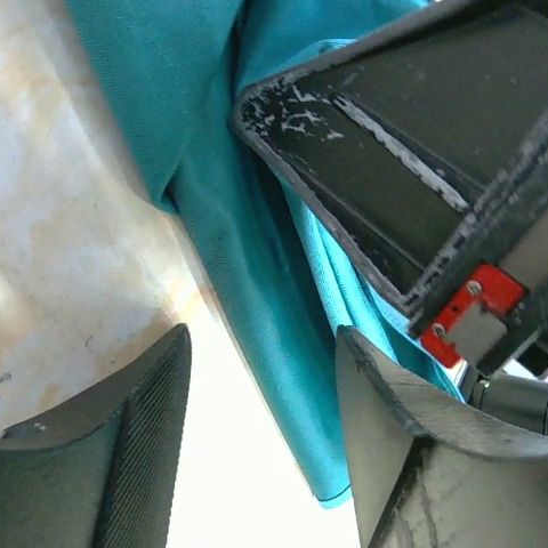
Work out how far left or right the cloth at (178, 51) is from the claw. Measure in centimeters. For the cloth at (178, 51): 2.2 cm left.
